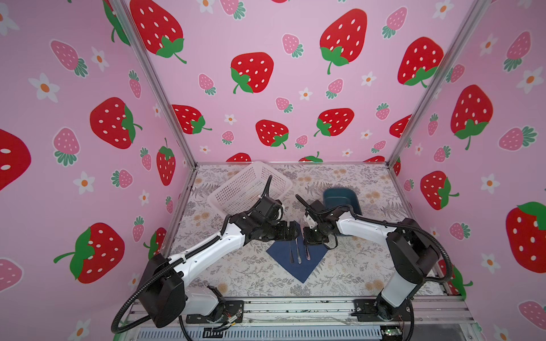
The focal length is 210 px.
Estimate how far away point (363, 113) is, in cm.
104.7
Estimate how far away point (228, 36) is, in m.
0.792
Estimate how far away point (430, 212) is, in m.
0.941
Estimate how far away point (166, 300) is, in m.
0.402
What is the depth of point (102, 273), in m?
0.646
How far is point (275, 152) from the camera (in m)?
1.221
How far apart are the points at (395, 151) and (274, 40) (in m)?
0.882
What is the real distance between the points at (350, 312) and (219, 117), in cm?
103.1
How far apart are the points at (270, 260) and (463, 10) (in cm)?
117.0
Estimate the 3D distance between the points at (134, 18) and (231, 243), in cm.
86.5
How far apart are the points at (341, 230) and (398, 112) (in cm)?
74.9
